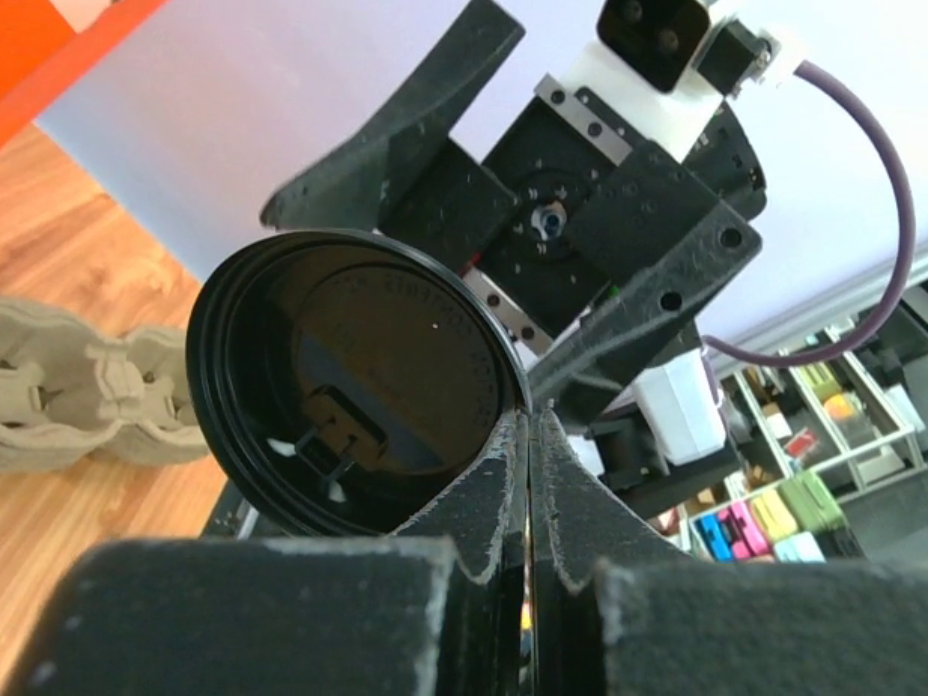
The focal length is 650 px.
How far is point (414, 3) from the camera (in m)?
0.645
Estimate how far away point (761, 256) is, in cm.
80.5
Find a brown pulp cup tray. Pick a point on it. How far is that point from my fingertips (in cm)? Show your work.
Where the fingertips would meet: at (529, 417), depth ~ 14.9 cm
Brown pulp cup tray: at (38, 391), depth ~ 45.1 cm
Forward = object depth - fingertip depth = 45.1 - 14.9 = 30.2 cm
Right of the fingertips ~ -34.7 cm
Down from the fingertips ~ 1.8 cm
Distance = sqrt(forward**2 + right**2 + down**2) = sqrt(30.2**2 + (-34.7)**2 + 1.8**2) = 46.0 cm
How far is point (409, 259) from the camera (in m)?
0.146
